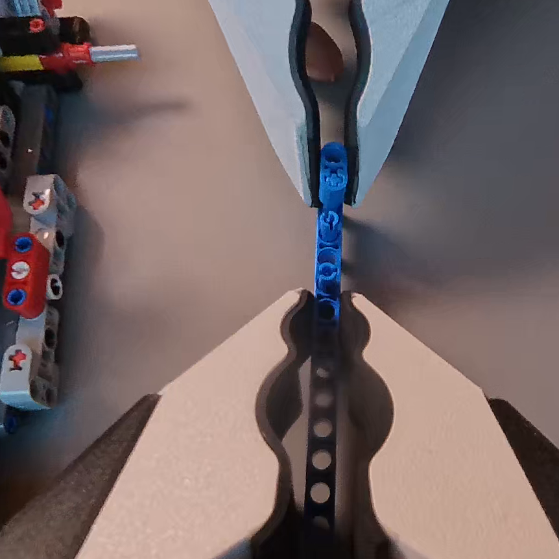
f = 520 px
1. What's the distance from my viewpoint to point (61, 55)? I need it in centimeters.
19.0
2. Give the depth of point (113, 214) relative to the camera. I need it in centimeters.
18.3
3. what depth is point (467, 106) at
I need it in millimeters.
189
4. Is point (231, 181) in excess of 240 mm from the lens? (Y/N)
N
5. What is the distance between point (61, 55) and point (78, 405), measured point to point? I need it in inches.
4.5
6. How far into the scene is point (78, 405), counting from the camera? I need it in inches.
6.1
